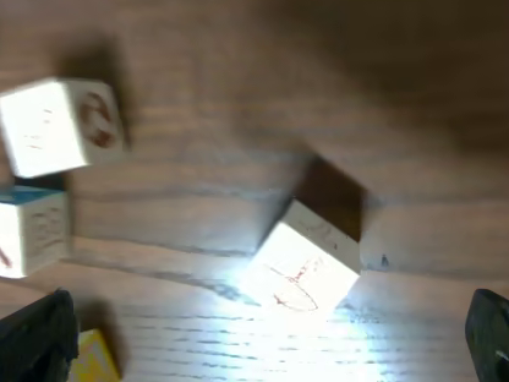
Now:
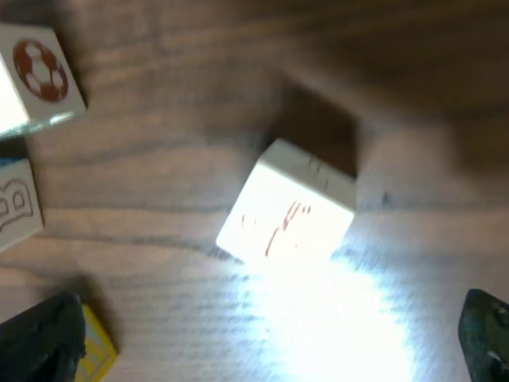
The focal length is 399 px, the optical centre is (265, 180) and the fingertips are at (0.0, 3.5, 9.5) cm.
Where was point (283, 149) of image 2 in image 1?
[300, 212]
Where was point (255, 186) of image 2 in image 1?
[275, 241]
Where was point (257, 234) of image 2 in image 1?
[272, 282]
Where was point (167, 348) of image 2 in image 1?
[167, 378]
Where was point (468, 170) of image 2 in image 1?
[459, 244]
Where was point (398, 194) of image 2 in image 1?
[395, 258]
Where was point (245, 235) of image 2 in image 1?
[262, 282]
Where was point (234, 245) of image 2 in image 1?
[251, 290]
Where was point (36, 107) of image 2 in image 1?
[90, 151]
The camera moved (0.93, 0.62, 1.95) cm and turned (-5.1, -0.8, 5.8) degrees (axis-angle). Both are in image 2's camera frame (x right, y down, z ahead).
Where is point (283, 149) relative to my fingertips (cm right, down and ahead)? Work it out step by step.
Same point in image 1: (300, 212)
Lens distortion: small
Without the rotation = (300, 212) rotated by (5.1, 0.8, -5.8) degrees = (307, 173)
Parallax in x = 307 - 283 = 24 px
Pixels from centre = 307 - 265 = 42 px
Depth = (focal length * move right - pixels from centre * move ahead) / parallax = (399 * 0.93 - 42 * 1.95) / 24 = (371.07 - 81.9) / 24 = 289.17 / 24 = 12.0 cm
Right of the camera = (x - centre x) * depth / focal length = (283 - 265) * 12.0 / 399 = 0.5 cm
Down from the camera = (y - centre y) * depth / focal length = (149 - 180) * 12.0 / 399 = -0.9 cm
Offset = (right, down, depth) - fingertips = (0.5, -0.9, 12.0) - (0.0, 3.5, 9.5) = (0.5, -4.4, 2.5) cm
If I closed now, would that point be between the fingertips? no
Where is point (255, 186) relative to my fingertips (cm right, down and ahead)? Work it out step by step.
Same point in image 1: (275, 241)
Lens distortion: small
Without the rotation = (275, 241) rotated by (5.1, 0.8, -5.8) degrees = (285, 204)
Parallax in x = 285 - 255 = 30 px
Pixels from centre = 285 - 265 = 20 px
Depth = (focal length * move right - pixels from centre * move ahead) / parallax = (399 * 0.93 - 20 * 1.95) / 30 = (371.07 - 39) / 30 = 332.07 / 30 = 11.1 cm
Right of the camera = (x - centre x) * depth / focal length = (255 - 265) * 11.1 / 399 = -0.3 cm
Down from the camera = (y - centre y) * depth / focal length = (186 - 180) * 11.1 / 399 = 0.2 cm
Offset = (right, down, depth) - fingertips = (-0.3, 0.2, 11.1) - (0.0, 3.5, 9.5) = (-0.3, -3.3, 1.6) cm
If I closed now, would that point be between the fingertips? no
